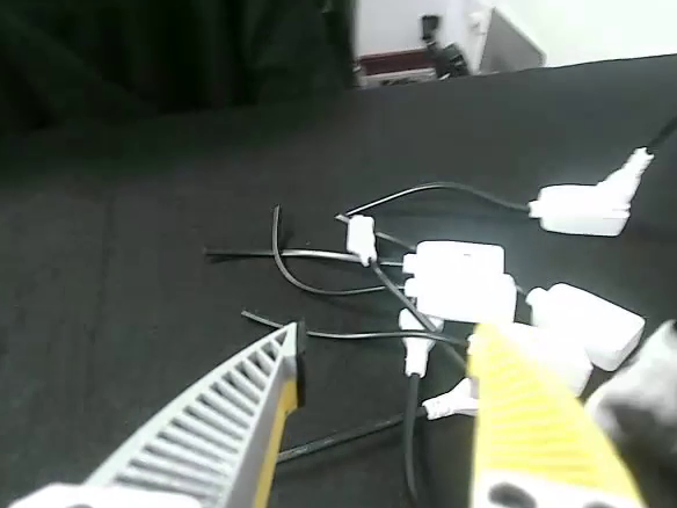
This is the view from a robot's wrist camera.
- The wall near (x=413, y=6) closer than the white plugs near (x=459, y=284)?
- Nope.
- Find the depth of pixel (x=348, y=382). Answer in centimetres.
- About 28 cm.
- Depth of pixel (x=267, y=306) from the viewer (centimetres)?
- About 31 cm.
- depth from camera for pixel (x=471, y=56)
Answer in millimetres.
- About 1416 mm.
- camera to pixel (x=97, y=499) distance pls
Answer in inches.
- About 3 in.
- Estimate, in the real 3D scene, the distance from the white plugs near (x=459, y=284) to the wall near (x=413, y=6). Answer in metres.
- About 1.44 m.
